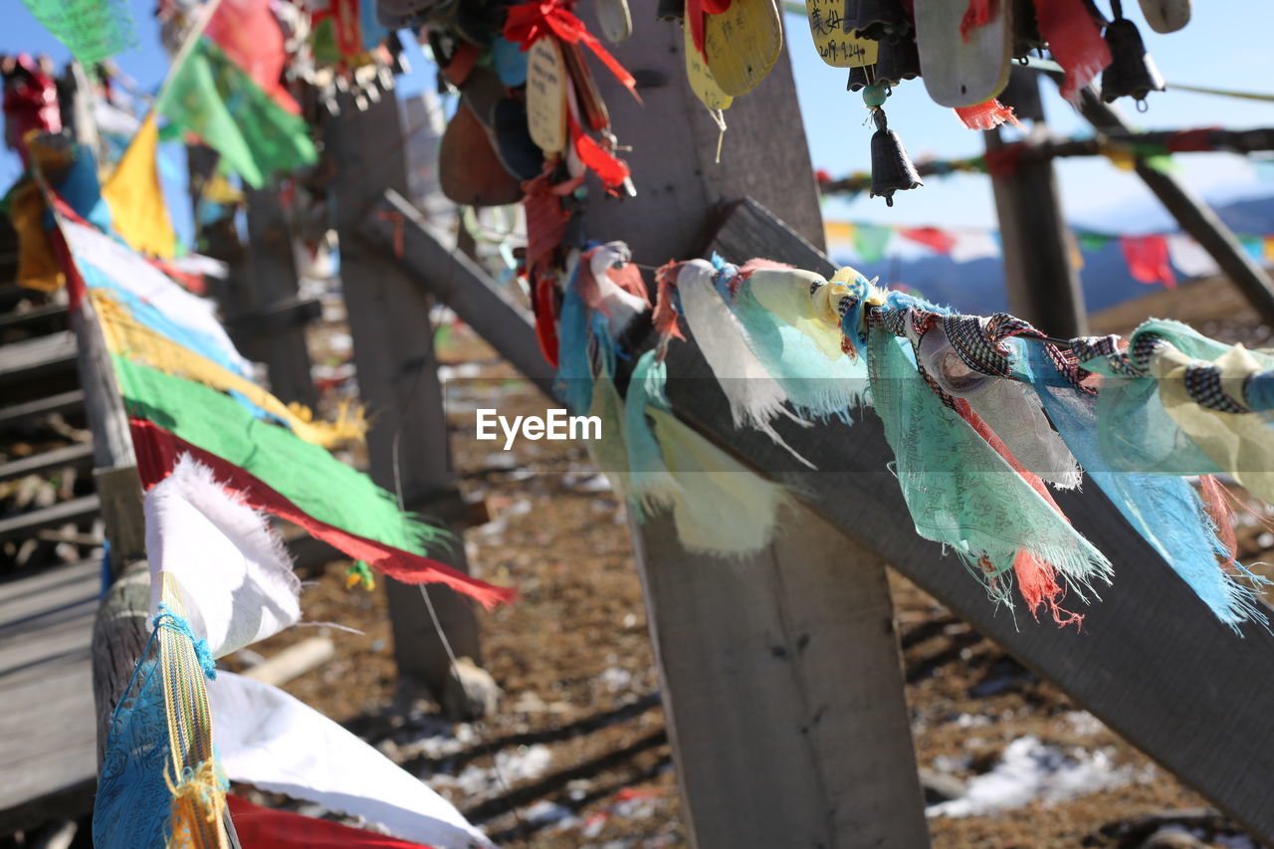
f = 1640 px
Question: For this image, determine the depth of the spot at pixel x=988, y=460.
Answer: 37.2 inches.

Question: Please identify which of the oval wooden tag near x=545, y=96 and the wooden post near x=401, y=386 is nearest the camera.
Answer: The oval wooden tag.

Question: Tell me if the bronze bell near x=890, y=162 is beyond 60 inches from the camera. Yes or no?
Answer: No.

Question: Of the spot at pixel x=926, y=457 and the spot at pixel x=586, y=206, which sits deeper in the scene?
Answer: The spot at pixel x=586, y=206.

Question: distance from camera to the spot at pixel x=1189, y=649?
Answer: 43.0 inches.

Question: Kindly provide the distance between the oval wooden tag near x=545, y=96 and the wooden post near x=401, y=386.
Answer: 61.3 inches.

